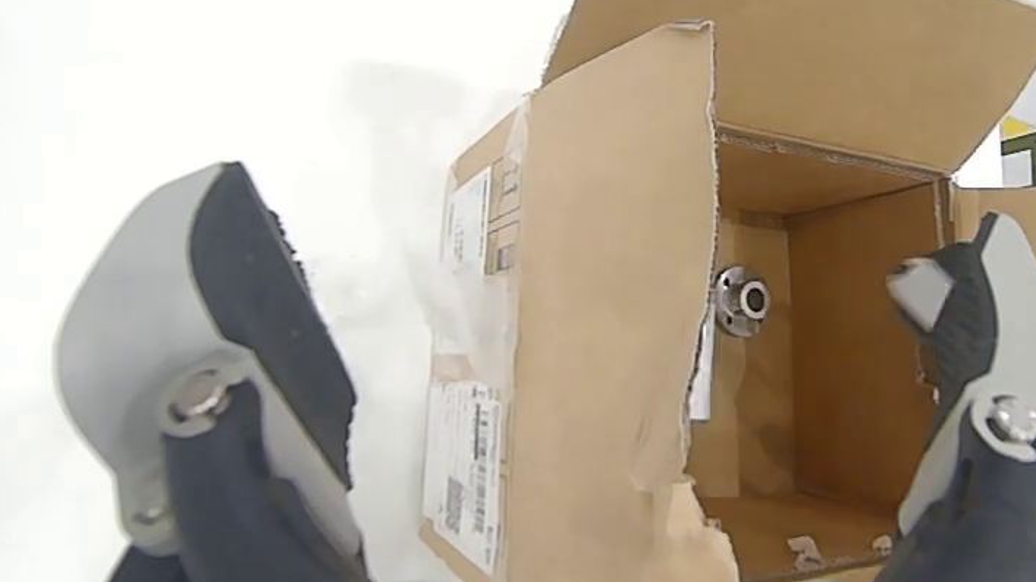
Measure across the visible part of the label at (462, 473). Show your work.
Real size ≈ 8.4 cm
Endpoints: (461, 551), (464, 381)
Size in the image = sqrt((464 - 461)^2 + (551 - 381)^2) = 170 px
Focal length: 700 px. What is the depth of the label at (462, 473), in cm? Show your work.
Depth = focal length * real size / size in the image = 700 * 8.4 / 170 = 34.6 cm
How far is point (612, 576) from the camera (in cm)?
23.7
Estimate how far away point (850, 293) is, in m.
0.531
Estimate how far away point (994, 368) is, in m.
0.092
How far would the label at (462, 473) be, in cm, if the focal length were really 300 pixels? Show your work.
Depth = focal length * real size / size in the image = 300 * 8.4 / 170 = 14.8 cm
